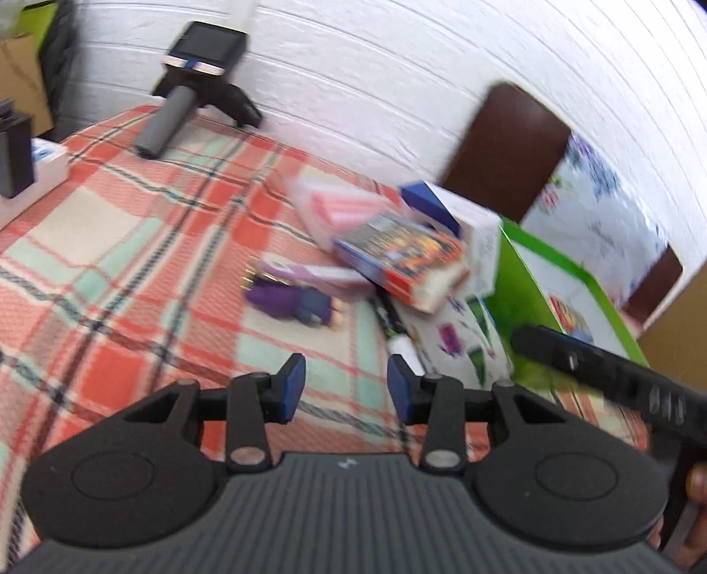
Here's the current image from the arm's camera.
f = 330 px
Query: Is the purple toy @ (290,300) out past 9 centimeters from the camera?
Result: yes
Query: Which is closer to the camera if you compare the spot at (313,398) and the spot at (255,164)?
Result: the spot at (313,398)
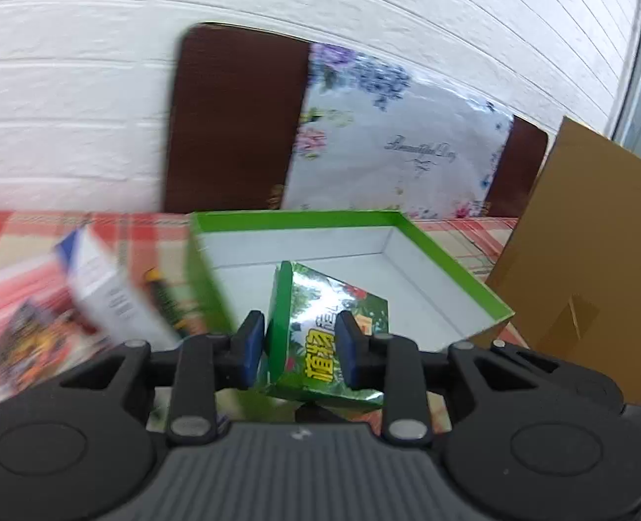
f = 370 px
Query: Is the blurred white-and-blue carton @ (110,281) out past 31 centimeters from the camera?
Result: no
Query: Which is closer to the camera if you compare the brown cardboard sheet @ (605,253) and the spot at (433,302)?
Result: the brown cardboard sheet @ (605,253)
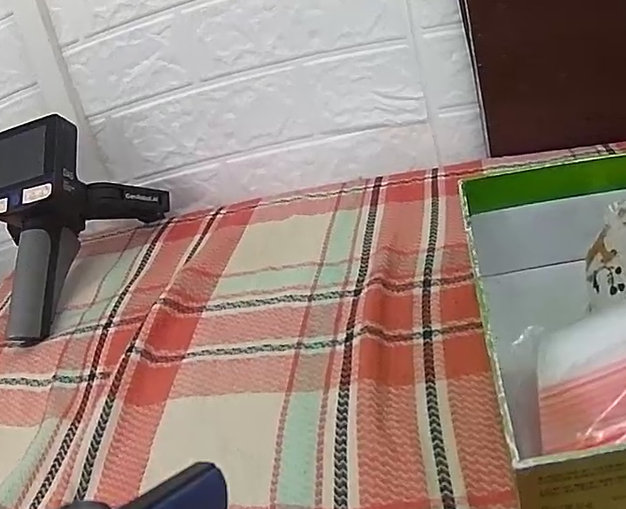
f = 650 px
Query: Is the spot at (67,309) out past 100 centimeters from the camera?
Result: no
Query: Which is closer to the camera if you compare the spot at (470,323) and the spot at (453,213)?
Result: the spot at (470,323)
